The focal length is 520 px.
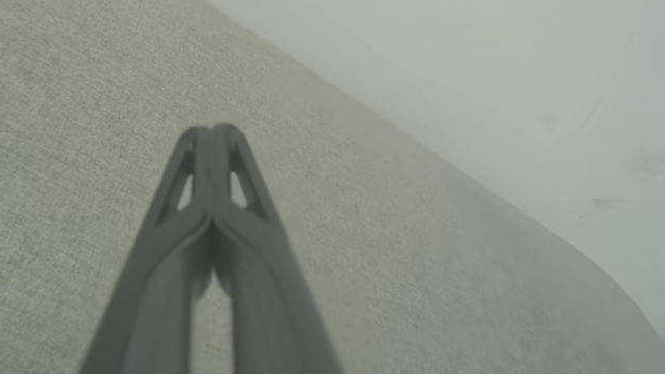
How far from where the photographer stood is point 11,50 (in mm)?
221

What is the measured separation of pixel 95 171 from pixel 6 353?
8.4 cm

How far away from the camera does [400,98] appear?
2.412ft

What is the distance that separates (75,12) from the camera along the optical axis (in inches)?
10.73

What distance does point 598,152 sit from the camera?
842mm

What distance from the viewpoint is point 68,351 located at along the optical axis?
0.173 m

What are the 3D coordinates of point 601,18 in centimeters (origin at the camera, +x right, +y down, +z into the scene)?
(33.4, -21.3, 68.0)

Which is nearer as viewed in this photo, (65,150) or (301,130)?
(65,150)

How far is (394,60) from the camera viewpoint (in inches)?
27.24

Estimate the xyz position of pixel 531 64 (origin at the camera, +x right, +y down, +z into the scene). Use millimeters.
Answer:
(261, -164, 719)

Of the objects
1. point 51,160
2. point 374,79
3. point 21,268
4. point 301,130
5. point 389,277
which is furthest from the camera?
point 374,79

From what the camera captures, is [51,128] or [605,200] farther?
[605,200]

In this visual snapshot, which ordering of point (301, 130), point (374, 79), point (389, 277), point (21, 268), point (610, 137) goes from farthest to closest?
point (610, 137) > point (374, 79) > point (301, 130) > point (389, 277) > point (21, 268)

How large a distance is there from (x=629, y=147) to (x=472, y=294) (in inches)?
23.18

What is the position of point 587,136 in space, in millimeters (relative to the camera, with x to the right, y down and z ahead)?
(366, -78, 816)

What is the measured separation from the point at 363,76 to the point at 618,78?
340 millimetres

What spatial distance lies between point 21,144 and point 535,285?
0.400 metres

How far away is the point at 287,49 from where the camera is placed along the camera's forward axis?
66.1cm

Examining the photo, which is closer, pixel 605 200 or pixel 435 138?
pixel 435 138

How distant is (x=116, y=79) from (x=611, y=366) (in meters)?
0.432

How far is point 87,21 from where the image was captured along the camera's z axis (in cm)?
27.4

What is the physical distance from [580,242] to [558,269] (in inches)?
20.02

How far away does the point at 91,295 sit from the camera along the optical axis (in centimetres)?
18.9
